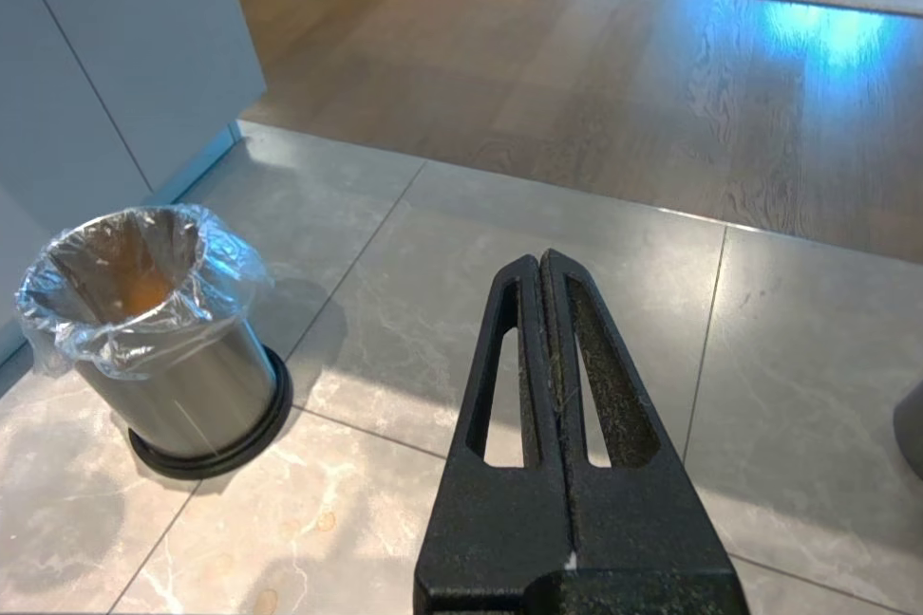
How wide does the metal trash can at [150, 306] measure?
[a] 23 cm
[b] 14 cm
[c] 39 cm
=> [a]
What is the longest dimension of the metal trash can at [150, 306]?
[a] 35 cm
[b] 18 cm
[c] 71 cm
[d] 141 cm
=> [a]
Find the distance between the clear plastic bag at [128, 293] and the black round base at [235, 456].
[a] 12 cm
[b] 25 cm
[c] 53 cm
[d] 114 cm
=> [b]
